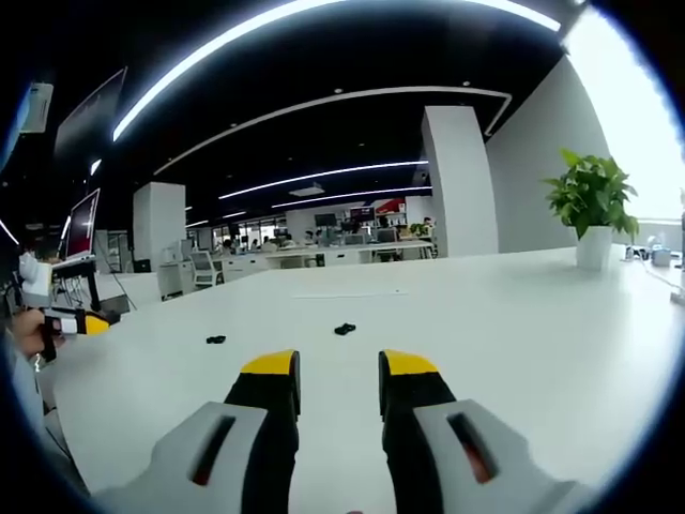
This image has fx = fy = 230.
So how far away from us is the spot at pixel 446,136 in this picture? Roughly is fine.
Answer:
~2.7 meters
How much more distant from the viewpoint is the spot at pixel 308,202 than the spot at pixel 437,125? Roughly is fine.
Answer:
~2.4 meters
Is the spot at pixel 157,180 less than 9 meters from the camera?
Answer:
yep
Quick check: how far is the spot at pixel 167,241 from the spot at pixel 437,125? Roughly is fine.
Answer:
~5.7 meters
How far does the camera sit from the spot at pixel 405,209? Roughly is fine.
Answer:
~4.9 meters
